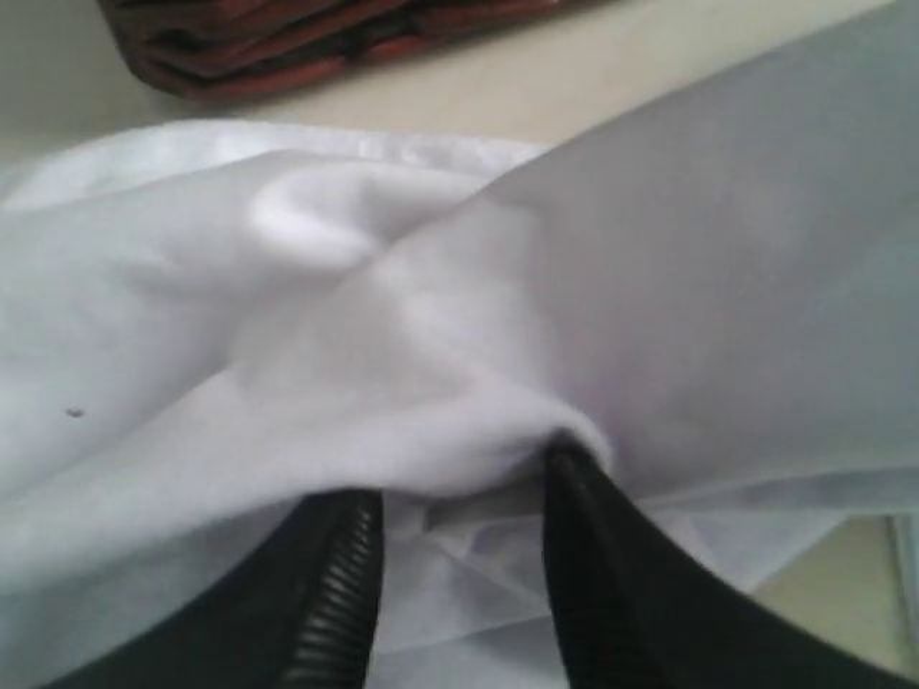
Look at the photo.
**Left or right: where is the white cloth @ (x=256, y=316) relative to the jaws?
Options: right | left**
left

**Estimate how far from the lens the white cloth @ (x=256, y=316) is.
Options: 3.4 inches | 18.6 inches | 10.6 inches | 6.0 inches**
6.0 inches

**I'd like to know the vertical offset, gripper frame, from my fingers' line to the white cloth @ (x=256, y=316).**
up by 0.7 inches

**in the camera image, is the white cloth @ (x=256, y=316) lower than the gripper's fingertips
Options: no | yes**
no

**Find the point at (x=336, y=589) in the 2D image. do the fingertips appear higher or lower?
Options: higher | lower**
higher

